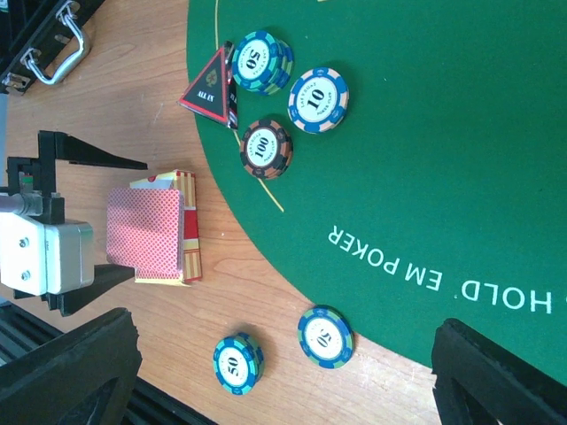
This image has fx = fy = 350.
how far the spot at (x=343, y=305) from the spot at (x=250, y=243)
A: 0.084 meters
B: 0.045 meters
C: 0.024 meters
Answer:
A
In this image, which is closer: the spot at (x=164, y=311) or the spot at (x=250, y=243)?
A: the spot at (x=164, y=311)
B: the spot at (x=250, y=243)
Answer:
B
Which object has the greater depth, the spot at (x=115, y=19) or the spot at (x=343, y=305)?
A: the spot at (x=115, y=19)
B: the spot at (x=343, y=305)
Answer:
A
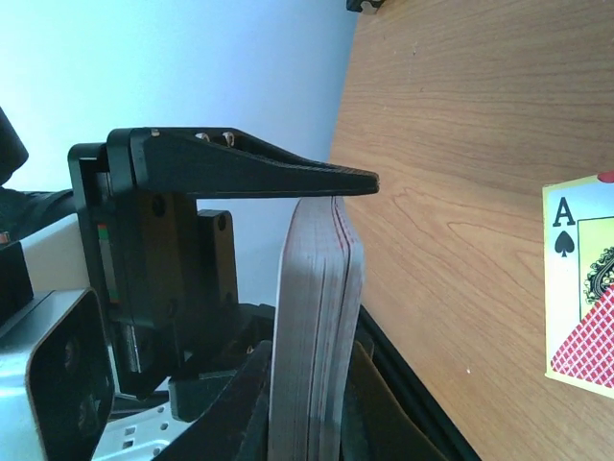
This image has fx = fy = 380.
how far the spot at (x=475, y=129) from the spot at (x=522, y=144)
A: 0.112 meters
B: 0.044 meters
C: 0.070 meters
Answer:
B
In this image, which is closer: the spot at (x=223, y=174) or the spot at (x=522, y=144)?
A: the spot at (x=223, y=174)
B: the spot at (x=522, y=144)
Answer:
A
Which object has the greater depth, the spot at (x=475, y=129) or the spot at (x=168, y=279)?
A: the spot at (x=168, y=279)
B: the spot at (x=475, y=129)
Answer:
B
